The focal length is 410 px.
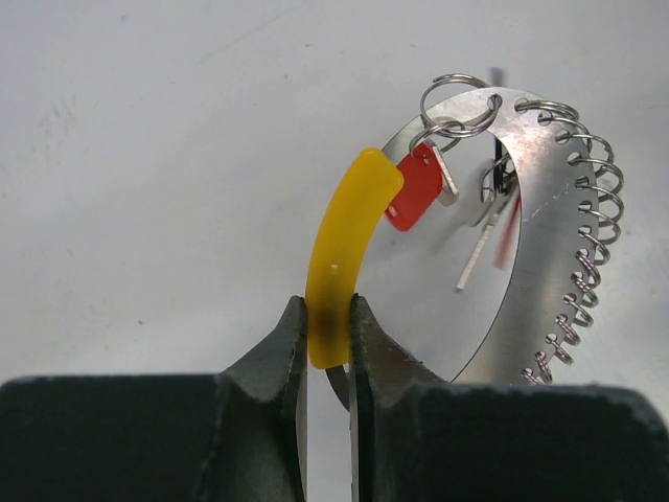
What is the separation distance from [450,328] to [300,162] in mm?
148

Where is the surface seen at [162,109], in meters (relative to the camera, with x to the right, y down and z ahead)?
(-0.137, -0.116, 0.324)

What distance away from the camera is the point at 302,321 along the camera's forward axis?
11.7 centimetres

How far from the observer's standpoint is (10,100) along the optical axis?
14.63 inches

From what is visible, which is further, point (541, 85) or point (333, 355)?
point (541, 85)

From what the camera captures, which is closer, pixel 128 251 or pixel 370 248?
pixel 370 248

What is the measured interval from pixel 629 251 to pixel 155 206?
0.316 meters

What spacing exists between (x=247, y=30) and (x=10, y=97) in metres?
0.239

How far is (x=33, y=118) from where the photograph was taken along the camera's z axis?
36.1cm

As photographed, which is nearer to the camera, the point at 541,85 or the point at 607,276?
the point at 607,276

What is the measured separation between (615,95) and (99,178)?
37.0cm

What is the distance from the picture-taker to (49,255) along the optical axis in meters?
0.335

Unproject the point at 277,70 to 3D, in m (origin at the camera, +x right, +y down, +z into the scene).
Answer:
(-0.042, -0.136, 0.300)

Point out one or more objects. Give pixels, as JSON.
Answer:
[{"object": "red-tagged key", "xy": [416, 188]}, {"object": "keyring", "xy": [544, 240]}]

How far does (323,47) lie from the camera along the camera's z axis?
0.293m

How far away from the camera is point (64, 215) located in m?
0.336

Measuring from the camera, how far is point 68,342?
0.318 m

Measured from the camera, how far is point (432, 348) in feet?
0.807
